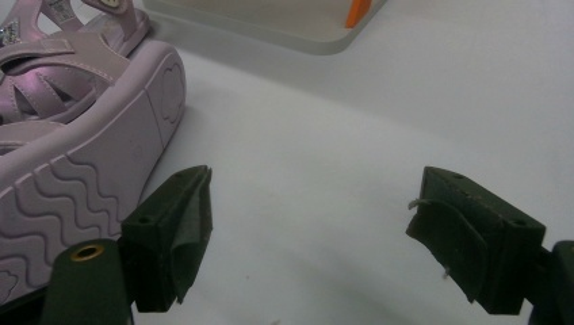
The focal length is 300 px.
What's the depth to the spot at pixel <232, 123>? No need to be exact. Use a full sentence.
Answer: From the viewpoint of this photo, the spot at pixel <232, 123> is 20 centimeters away.
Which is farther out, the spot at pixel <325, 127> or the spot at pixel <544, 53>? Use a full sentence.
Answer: Between the spot at pixel <325, 127> and the spot at pixel <544, 53>, the one lying at greater depth is the spot at pixel <544, 53>.
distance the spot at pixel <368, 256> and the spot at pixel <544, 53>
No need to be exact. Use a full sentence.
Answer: The straight-line distance between the spot at pixel <368, 256> and the spot at pixel <544, 53> is 23 centimeters.
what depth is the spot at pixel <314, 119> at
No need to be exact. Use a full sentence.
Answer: The spot at pixel <314, 119> has a depth from the camera of 20 centimeters.
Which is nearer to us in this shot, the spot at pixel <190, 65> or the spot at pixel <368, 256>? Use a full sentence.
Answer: Comparing how far the spot at pixel <190, 65> and the spot at pixel <368, 256> are from the camera, the nearer is the spot at pixel <368, 256>.
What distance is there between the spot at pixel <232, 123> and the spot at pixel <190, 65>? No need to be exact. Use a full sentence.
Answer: Between the spot at pixel <232, 123> and the spot at pixel <190, 65>, the distance is 8 centimeters.
